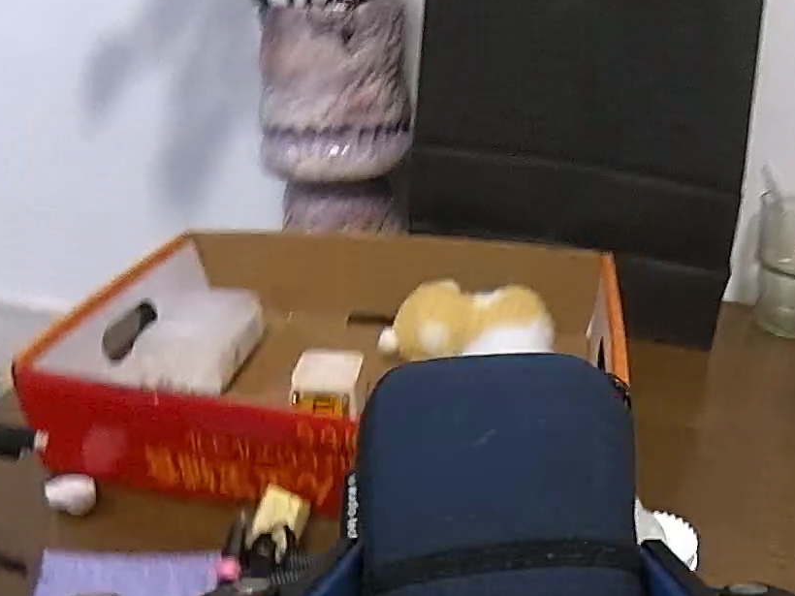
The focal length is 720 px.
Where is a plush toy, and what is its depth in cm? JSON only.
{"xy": [437, 321], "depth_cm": 45.3}
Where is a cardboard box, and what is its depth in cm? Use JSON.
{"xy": [330, 291], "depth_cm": 53.0}
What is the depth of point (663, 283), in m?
0.53
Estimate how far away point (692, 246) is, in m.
0.51
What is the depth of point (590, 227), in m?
0.53
